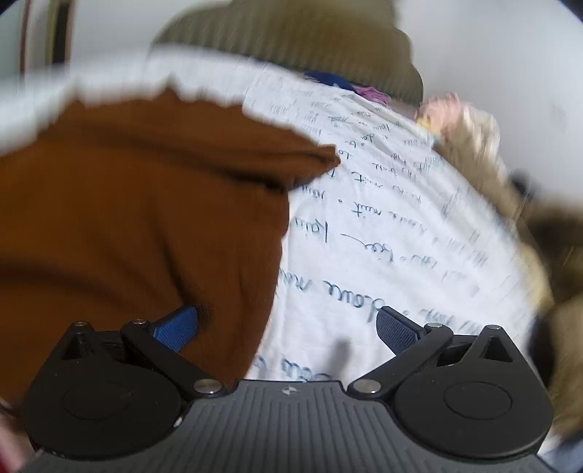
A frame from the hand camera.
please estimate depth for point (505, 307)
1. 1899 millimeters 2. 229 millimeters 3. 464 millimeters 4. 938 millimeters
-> 2. 229 millimeters
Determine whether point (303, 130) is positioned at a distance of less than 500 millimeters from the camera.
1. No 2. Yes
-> 2. Yes
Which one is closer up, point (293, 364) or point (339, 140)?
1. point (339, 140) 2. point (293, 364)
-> 2. point (293, 364)
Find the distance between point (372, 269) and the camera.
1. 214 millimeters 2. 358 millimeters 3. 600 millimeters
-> 1. 214 millimeters
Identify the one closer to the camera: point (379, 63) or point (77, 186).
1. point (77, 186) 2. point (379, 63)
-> 1. point (77, 186)
